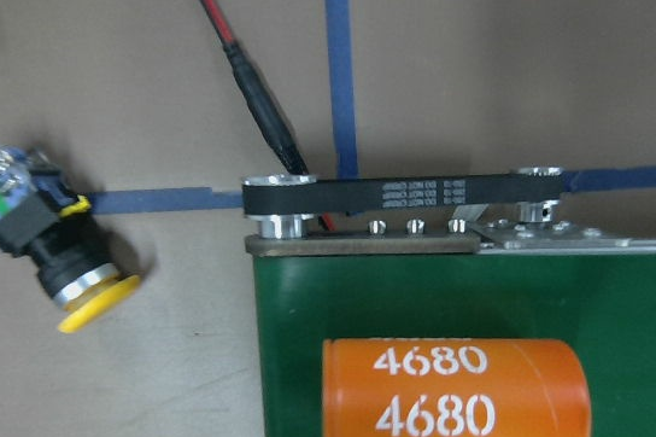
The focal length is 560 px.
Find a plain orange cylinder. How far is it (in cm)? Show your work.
Pixel: (421, 409)
Endpoints: (323, 412), (590, 409)
Size in pixels = sqrt((590 - 323)^2 + (412 - 409)^2) = 267 px
Real size ≈ 8.0 cm
Depth = focal length * real size / size in pixels = 560 * 8.0 / 267 = 16.8 cm
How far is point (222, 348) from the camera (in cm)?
27.5
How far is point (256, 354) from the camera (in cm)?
27.7
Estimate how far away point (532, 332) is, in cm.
20.4
